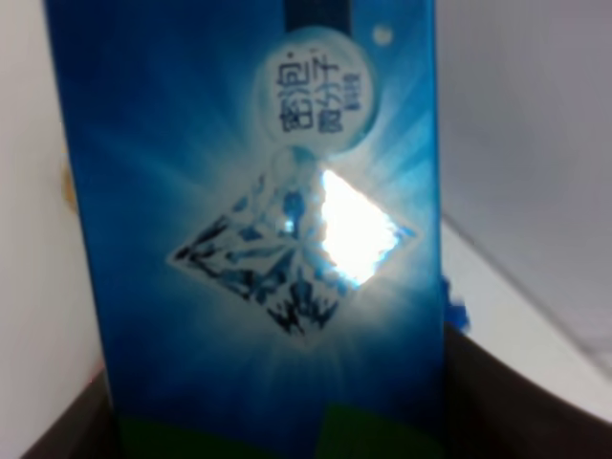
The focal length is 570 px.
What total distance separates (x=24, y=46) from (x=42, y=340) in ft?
0.74

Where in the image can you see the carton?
(249, 238)

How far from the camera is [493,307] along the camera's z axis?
49.0 centimetres

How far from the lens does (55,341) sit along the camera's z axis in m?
0.40

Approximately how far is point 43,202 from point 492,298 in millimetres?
365

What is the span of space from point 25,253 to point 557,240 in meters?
0.40

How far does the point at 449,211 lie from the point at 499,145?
0.09m

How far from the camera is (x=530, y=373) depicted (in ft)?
1.58

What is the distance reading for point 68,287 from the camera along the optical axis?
16.08 inches

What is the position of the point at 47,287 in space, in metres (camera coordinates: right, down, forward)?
(-0.180, 0.038, 0.408)

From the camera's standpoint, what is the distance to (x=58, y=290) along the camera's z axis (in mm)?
408

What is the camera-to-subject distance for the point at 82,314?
405 mm

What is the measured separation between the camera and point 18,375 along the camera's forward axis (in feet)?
1.28

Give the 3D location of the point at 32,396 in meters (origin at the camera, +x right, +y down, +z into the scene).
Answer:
(-0.180, 0.109, 0.388)

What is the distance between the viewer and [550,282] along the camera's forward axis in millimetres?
489
